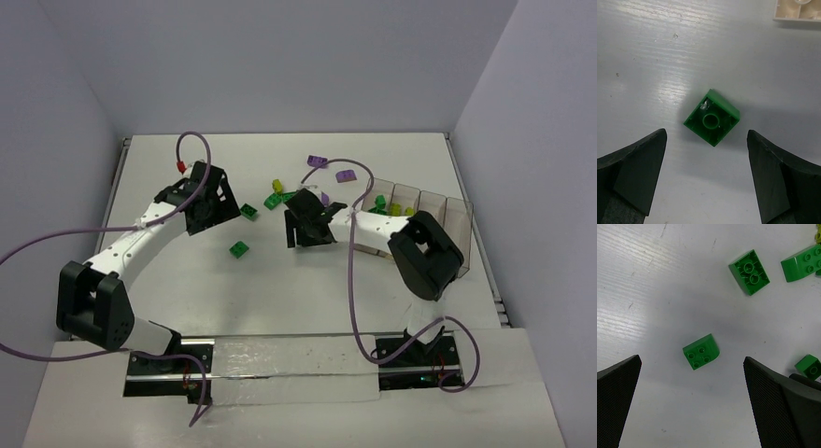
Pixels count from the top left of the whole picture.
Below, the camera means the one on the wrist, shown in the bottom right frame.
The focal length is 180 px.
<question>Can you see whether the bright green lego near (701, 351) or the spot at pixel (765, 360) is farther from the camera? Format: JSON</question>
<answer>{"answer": "spot at pixel (765, 360)"}</answer>
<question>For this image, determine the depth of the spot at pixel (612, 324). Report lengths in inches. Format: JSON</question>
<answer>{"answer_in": 9.2}</answer>
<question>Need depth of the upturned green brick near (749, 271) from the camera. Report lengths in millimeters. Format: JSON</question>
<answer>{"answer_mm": 234}</answer>
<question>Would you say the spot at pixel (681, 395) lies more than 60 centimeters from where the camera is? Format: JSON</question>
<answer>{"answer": false}</answer>
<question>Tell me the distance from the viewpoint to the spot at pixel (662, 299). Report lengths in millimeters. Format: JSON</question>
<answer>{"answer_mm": 240}</answer>
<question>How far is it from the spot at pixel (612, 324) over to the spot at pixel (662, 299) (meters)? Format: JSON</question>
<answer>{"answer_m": 0.074}</answer>
